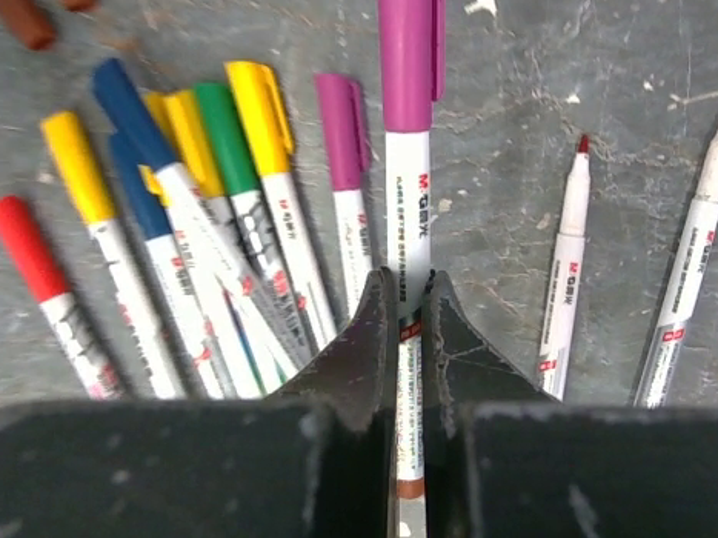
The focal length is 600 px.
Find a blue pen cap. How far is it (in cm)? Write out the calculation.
Position in the image: (116, 91)
Edges: (100, 67), (161, 168)
Apparent size = sqrt((161 - 100)**2 + (168 - 67)**2) = 118 px
True size ~ 4.0 cm
Depth = focal length * true size / apparent size = 600 * 4.0 / 118 = 20.3 cm
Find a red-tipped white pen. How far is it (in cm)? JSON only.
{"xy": [569, 245], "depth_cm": 21.0}
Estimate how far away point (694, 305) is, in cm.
21.0
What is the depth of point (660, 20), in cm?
20.8
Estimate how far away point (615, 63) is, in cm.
21.1
